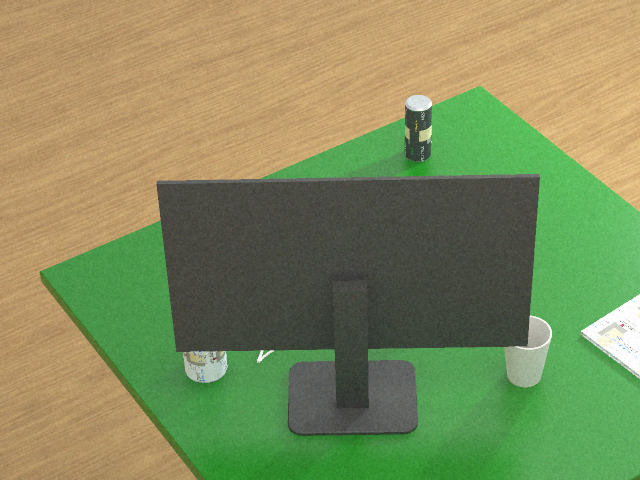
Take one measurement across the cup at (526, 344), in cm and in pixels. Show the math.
Real span ≈ 12.4 cm
Opposite edges: (516, 385), (534, 316)
Span in the image = √((534 - 516)² + (385 - 316)²) = 71 px
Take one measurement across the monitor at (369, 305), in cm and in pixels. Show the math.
Real span ≈ 58.4 cm
Opposite edges: (171, 309), (530, 303)
Span in the image = √((530 - 171)² + (309 - 303)²) = 359 px
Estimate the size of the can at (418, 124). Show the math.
Real span ≈ 13.8 cm
Opposite edges: (418, 95), (418, 161)
Span in the image = 161 - 95 = 66 px
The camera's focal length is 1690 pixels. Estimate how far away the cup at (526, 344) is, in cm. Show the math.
Depth = focal length · real span / span in the image = 1690 · 12.4 / 71 = 295.2 cm
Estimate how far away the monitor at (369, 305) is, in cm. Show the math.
Depth = focal length · real span / span in the image = 1690 · 58.4 / 359 = 274.9 cm
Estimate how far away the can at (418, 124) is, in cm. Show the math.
Depth = focal length · real span / span in the image = 1690 · 13.8 / 66 = 353.4 cm
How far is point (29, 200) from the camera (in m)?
4.513
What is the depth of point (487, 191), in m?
2.585
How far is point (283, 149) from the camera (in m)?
4.650
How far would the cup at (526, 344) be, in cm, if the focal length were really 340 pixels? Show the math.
Depth = focal length · real span / span in the image = 340 · 12.4 / 71 = 59.4 cm
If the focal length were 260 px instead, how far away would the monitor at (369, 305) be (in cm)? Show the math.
Depth = focal length · real span / span in the image = 260 · 58.4 / 359 = 42.3 cm
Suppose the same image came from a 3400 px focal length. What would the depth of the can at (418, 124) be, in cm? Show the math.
Depth = focal length · real span / span in the image = 3400 · 13.8 / 66 = 710.9 cm
